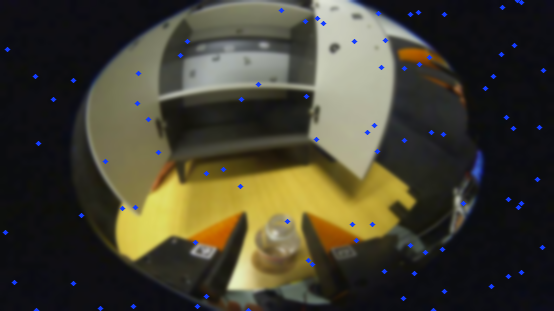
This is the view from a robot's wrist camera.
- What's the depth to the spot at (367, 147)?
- The depth of the spot at (367, 147) is 23.2 centimetres.
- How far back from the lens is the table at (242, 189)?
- Looking through the camera, the table at (242, 189) is about 40.2 centimetres away.
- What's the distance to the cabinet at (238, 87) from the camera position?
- From the viewpoint of this photo, the cabinet at (238, 87) is 30.0 centimetres away.
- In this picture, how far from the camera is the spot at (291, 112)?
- Seen from the camera, the spot at (291, 112) lies at a depth of 59.6 centimetres.
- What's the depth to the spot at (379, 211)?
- The spot at (379, 211) has a depth from the camera of 30.0 centimetres.
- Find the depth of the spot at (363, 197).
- The camera's distance to the spot at (363, 197) comes out to 35.9 centimetres.
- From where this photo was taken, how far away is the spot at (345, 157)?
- The spot at (345, 157) sits 29.9 centimetres from the camera.
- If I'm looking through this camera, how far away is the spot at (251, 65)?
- The estimated depth of the spot at (251, 65) from the camera is 50.4 centimetres.
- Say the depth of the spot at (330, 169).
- The camera sees the spot at (330, 169) at a depth of 49.2 centimetres.
